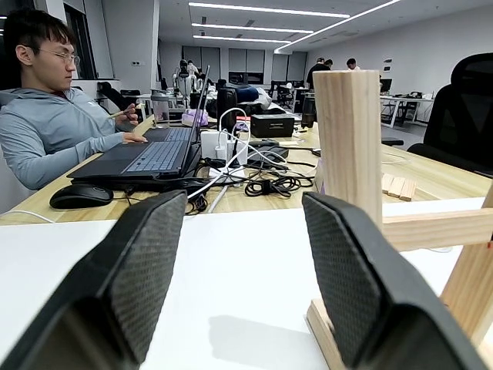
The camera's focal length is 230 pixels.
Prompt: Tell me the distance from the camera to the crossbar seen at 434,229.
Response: 13.6 centimetres

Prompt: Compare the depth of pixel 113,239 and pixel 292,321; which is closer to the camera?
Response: pixel 113,239

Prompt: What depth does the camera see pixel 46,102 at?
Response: 82.8 centimetres

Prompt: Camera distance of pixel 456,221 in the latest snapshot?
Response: 13.7 centimetres

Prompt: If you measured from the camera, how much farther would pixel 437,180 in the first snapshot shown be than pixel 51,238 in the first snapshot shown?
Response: 21.5 centimetres

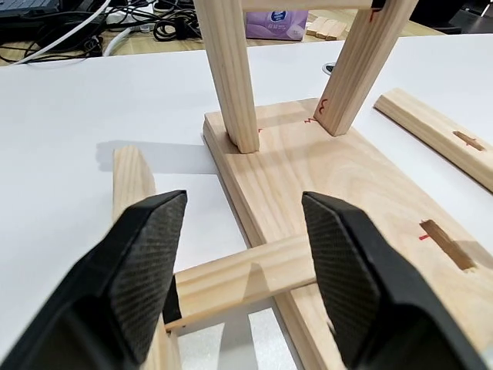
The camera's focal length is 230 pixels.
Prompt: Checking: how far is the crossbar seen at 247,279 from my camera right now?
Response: 12.8 centimetres

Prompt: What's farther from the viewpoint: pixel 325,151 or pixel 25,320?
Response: pixel 325,151

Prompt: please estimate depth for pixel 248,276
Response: 12.9 centimetres

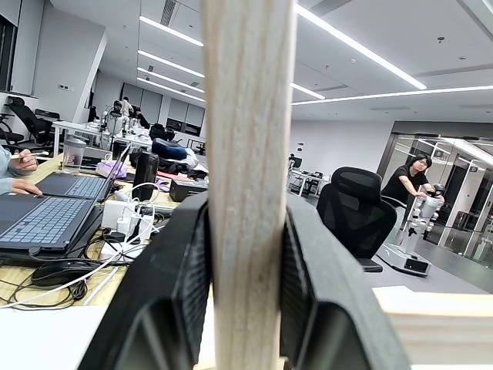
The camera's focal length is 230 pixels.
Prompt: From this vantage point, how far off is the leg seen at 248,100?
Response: 6.4 centimetres

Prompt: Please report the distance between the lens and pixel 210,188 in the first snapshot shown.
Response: 48.9 centimetres

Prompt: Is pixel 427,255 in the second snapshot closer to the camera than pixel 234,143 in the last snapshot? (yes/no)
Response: no

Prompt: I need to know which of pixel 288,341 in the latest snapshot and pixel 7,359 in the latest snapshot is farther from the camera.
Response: pixel 7,359 in the latest snapshot

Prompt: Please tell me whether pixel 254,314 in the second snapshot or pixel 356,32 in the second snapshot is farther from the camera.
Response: pixel 356,32 in the second snapshot

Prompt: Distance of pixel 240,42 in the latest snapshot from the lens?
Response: 6.1 centimetres

